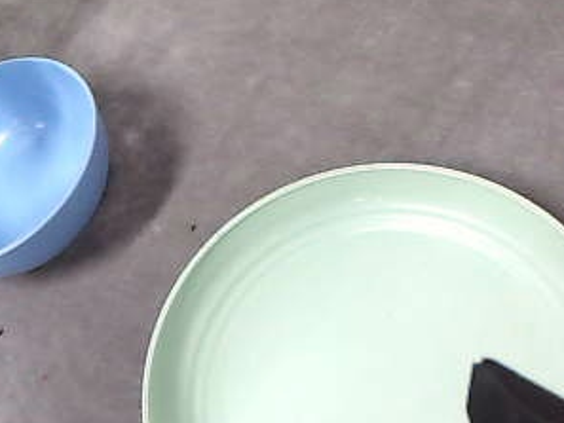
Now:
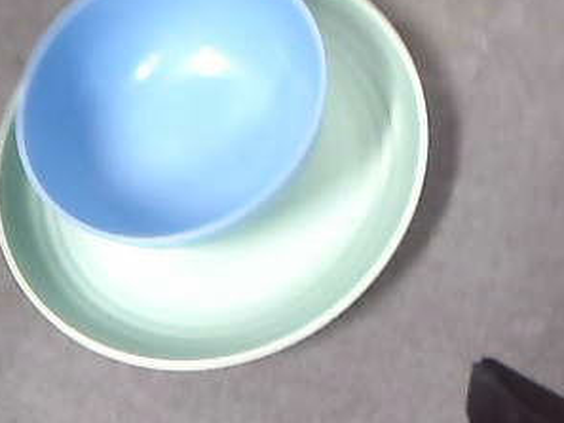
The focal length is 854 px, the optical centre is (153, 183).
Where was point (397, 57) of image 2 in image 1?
out of view
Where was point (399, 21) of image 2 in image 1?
out of view
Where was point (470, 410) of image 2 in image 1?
on the gripper
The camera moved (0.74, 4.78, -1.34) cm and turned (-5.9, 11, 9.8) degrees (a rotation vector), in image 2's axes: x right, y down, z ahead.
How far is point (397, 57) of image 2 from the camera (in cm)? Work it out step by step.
Same point in image 1: out of view, so can't triangulate
Depth: about 37.1 cm
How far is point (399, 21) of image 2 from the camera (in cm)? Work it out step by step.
Same point in image 1: out of view, so can't triangulate
Depth: about 40.2 cm
